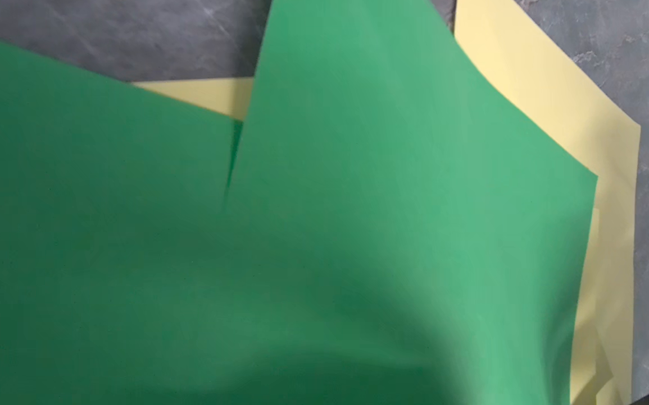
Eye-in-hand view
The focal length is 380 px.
The point at (66, 116) and the point at (618, 163): which of them is farther from the lens? Use a full sentence.
=> Depth comparison of the point at (66, 116) and the point at (618, 163): the farther is the point at (618, 163).
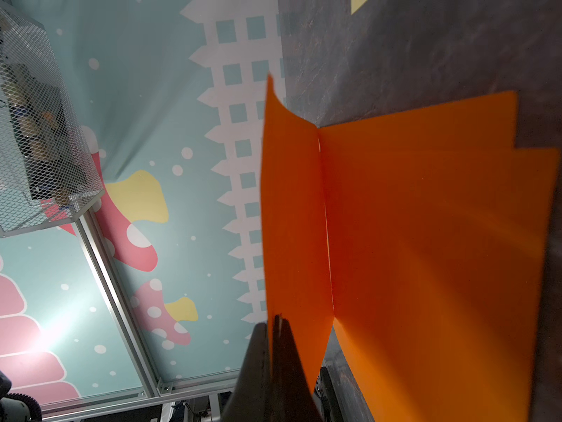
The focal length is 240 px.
The point at (130, 139) and the point at (75, 131): which of them is farther from the lens? Use a full sentence.
=> Depth comparison of the point at (130, 139) and the point at (75, 131): the farther is the point at (130, 139).
